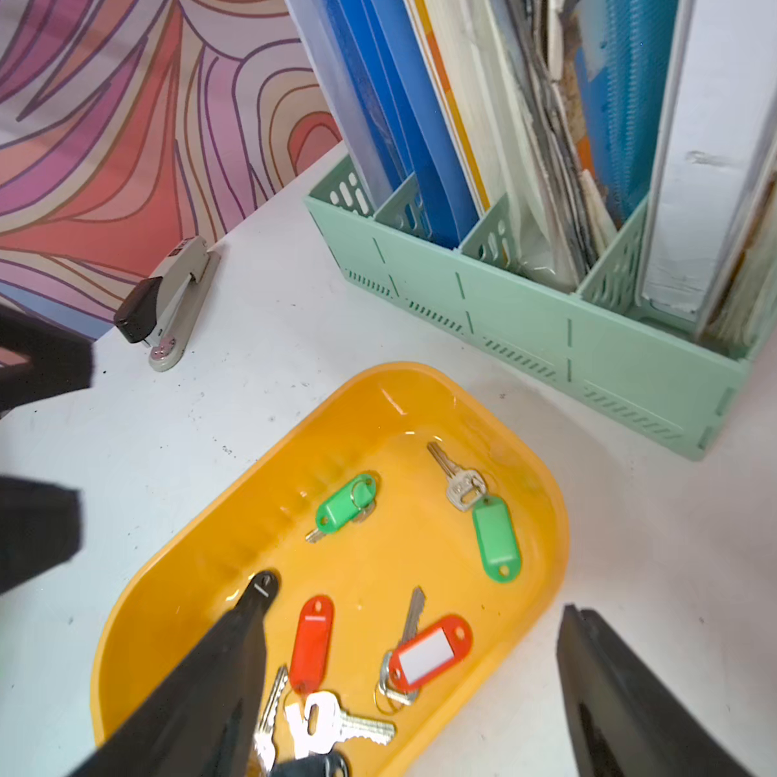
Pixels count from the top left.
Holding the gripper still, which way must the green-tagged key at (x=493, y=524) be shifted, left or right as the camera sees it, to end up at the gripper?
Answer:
Left.
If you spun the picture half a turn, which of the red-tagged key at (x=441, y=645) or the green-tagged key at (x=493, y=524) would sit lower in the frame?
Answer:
The green-tagged key.
